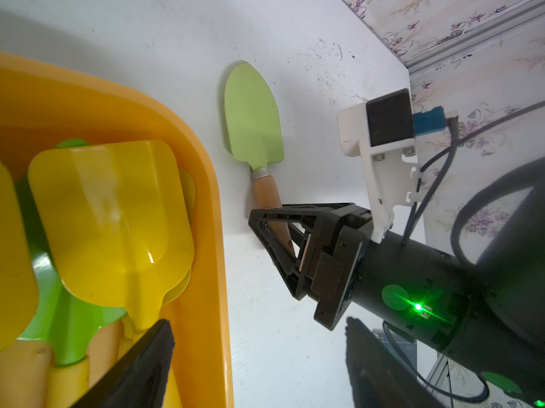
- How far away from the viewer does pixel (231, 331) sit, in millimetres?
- About 206 mm.
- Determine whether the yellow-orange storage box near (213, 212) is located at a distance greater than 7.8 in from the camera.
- No.
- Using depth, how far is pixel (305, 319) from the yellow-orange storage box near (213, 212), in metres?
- About 0.202 m.
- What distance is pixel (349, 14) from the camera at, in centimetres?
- About 41.8 cm.
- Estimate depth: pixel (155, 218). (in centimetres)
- About 13.3 cm.
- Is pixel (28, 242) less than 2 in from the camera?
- No.
